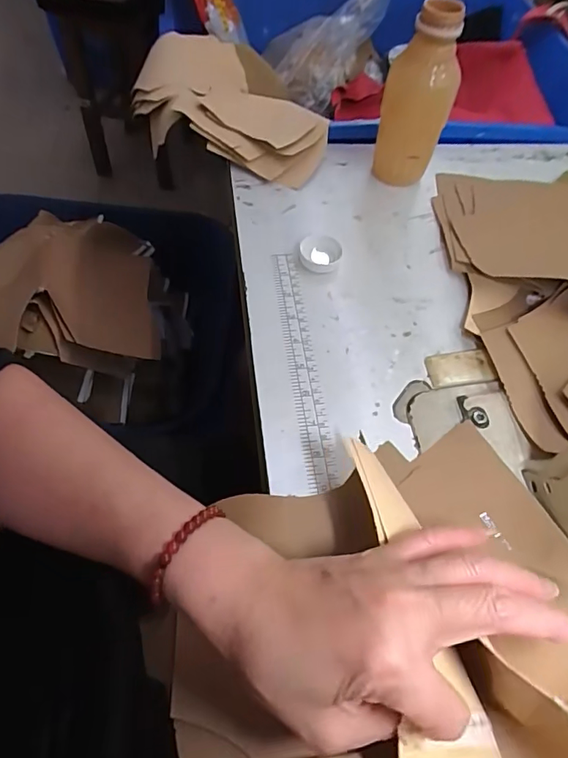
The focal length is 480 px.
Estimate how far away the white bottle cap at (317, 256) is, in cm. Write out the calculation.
Opposite edges: (298, 254), (342, 254)
Actual size ≈ 4.1 cm
Size in the image = 342 − 298 = 44 px
Depth = focal length × actual size ÷ size in the image = 480 × 4.1 ÷ 44 = 44.7 cm
